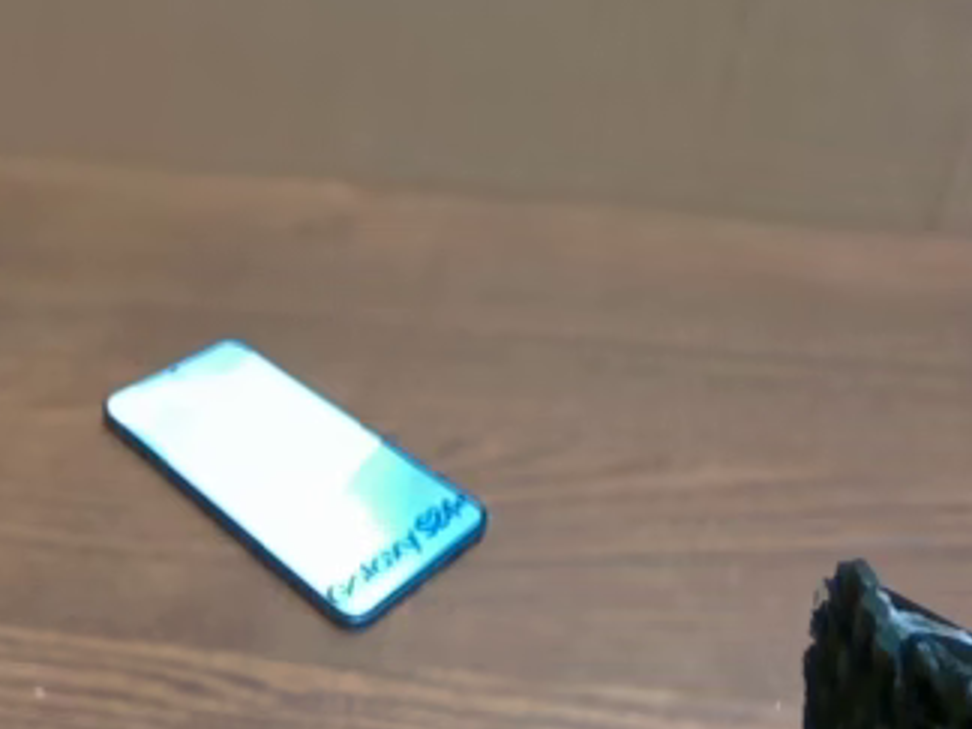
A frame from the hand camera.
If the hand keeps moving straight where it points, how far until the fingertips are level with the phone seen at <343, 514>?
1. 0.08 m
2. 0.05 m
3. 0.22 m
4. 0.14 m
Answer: 3.
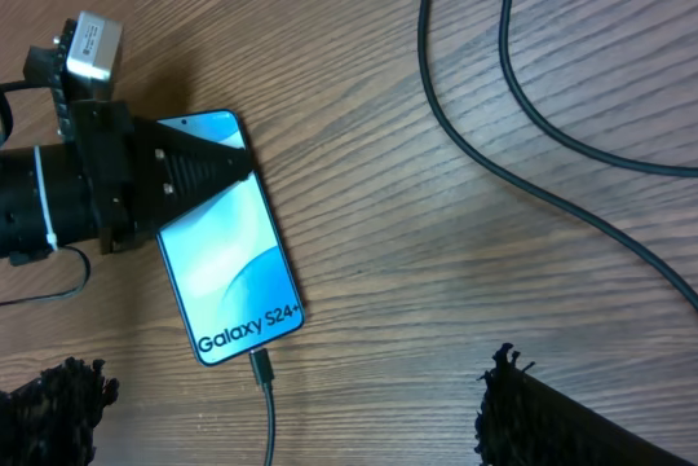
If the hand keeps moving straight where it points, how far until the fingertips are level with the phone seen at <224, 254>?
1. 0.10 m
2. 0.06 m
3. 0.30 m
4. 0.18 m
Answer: 4.
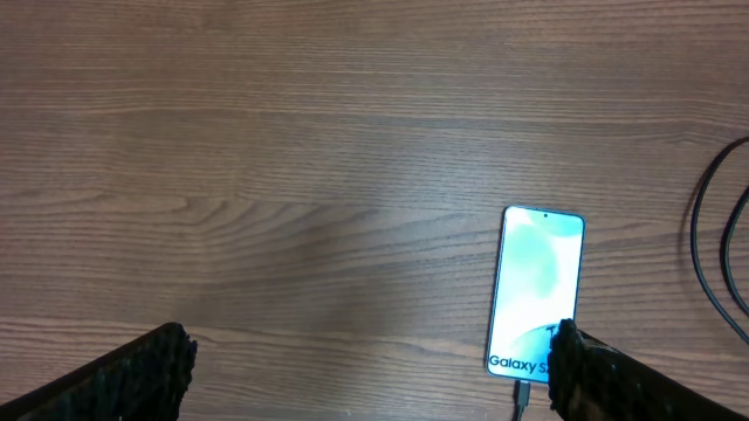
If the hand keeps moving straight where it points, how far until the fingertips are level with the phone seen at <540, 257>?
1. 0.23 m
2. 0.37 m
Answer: 1.
